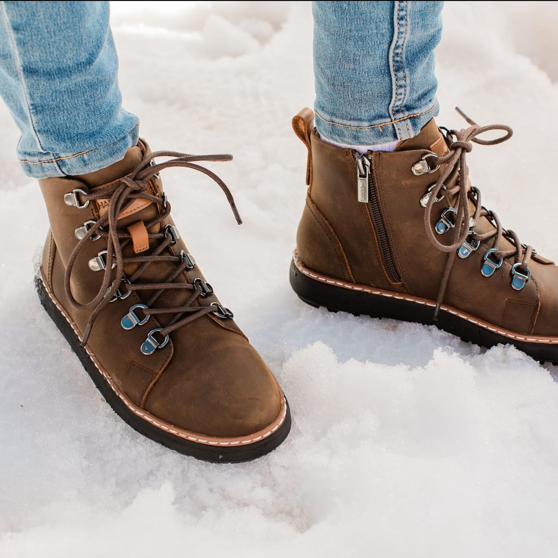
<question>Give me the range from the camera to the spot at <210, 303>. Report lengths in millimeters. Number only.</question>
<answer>687</answer>
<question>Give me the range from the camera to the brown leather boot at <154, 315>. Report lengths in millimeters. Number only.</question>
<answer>670</answer>
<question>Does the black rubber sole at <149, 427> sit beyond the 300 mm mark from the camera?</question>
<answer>yes</answer>
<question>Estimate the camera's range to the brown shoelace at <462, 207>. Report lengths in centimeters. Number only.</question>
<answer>69.8</answer>
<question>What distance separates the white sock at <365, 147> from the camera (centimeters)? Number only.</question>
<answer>69.0</answer>
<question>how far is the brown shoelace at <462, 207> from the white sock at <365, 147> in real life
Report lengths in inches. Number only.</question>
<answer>3.6</answer>
